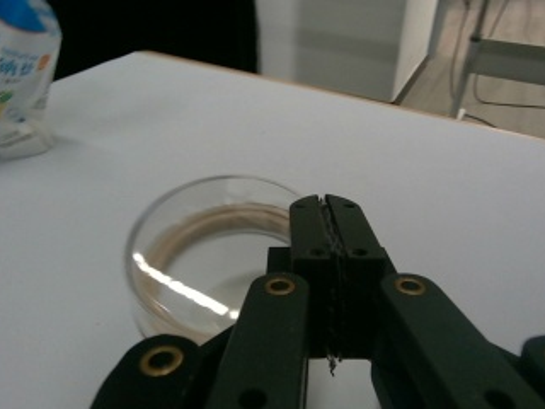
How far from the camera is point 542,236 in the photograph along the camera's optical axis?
0.273m

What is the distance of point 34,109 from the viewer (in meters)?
0.387

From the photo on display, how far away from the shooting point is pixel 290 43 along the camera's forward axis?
1.804m

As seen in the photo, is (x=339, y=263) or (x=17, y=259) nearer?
(x=339, y=263)

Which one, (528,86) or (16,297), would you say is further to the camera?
(528,86)

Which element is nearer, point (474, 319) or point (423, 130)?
point (474, 319)

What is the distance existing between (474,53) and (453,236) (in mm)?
1469

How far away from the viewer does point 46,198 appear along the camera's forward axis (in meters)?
0.337

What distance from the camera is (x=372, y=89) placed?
172.1cm

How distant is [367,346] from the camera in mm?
81

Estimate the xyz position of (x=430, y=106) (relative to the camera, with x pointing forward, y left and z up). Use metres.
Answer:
(1.808, -0.789, 0.490)

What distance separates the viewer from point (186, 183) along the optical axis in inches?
13.67

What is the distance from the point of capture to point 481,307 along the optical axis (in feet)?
0.751

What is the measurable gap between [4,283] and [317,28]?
5.642ft

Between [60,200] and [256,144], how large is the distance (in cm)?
19.0

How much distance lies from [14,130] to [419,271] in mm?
398

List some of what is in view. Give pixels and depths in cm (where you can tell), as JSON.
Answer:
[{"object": "carton", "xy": [2, 80], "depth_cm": 34.9}, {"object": "cup", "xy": [203, 256]}]

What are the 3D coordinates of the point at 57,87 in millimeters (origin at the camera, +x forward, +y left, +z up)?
(530, 301, 163)
